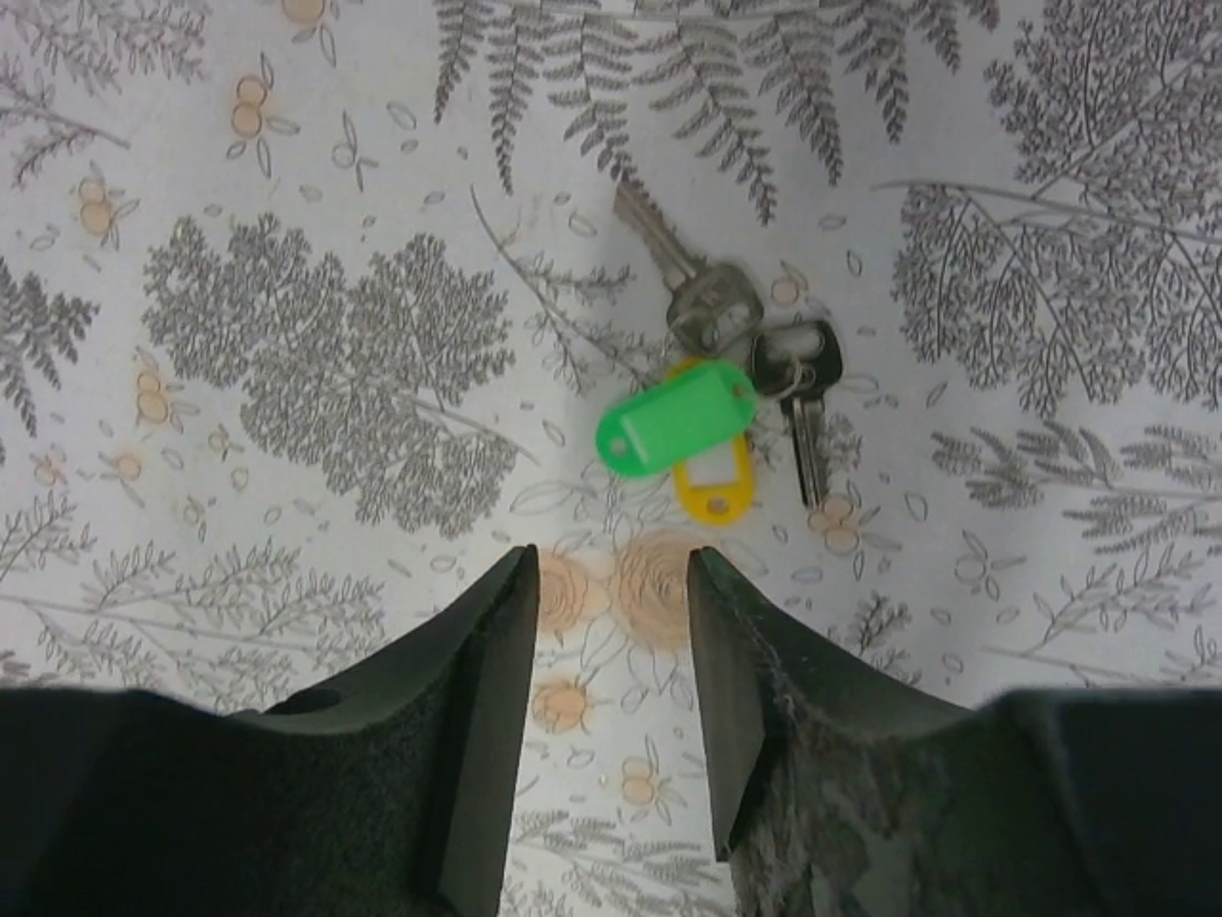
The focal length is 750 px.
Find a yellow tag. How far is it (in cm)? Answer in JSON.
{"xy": [718, 501], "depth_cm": 21.7}
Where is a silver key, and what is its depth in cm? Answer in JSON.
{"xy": [715, 310], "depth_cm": 20.6}
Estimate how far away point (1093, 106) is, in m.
0.181
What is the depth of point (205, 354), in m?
0.234
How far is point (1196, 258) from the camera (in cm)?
18.5
